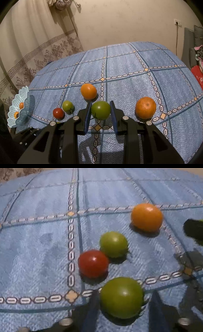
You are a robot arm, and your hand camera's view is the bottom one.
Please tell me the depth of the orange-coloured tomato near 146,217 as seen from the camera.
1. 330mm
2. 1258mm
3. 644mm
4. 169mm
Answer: 4
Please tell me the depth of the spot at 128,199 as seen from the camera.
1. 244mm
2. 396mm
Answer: 1
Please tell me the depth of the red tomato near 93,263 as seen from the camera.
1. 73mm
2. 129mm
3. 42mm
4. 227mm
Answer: 2
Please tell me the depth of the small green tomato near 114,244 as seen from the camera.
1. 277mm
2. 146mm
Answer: 2
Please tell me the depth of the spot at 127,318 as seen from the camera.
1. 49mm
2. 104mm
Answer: 2
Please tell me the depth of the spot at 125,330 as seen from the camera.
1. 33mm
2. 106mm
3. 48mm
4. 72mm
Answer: 2
